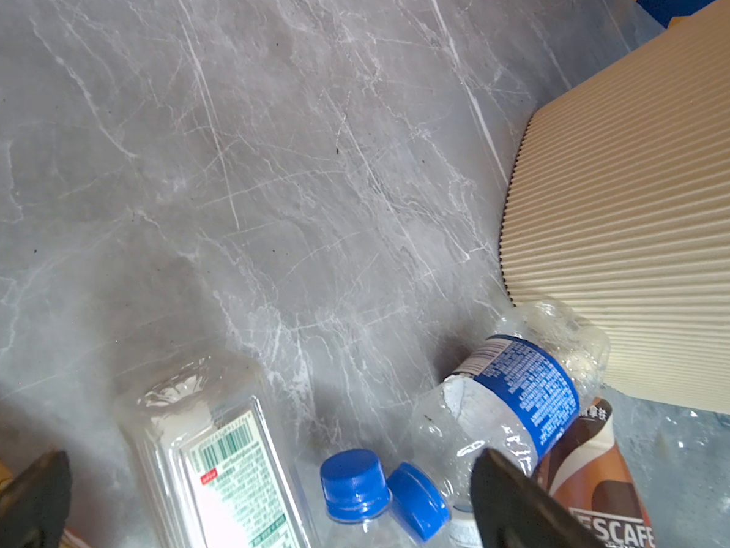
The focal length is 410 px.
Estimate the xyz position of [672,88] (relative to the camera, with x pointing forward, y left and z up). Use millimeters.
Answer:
(270, -168, 99)

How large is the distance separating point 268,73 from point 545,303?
227 millimetres

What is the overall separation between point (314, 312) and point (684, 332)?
0.194m

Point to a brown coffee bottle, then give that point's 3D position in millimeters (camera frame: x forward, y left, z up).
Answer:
(603,490), at (287, -132, -115)

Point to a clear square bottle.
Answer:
(227,484)

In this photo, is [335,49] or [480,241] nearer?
[335,49]

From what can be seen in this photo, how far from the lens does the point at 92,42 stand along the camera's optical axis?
0.188 m

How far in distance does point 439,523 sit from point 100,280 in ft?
0.666

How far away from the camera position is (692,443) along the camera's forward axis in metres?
0.416

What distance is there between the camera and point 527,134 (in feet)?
1.198

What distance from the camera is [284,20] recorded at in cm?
25.6

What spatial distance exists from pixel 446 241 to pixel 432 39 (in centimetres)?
15.0

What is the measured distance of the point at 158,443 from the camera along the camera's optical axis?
0.449ft

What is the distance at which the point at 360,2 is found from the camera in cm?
29.3

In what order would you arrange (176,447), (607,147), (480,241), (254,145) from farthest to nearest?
(480,241) > (607,147) > (254,145) > (176,447)

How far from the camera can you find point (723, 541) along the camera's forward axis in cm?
42.5

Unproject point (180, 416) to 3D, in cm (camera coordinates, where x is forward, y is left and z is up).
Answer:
(14.2, 6.7, -4.8)

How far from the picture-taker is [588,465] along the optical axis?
11.62 inches

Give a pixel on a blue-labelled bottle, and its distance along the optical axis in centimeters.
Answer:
(521, 382), 25.2 centimeters

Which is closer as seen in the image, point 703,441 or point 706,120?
point 706,120
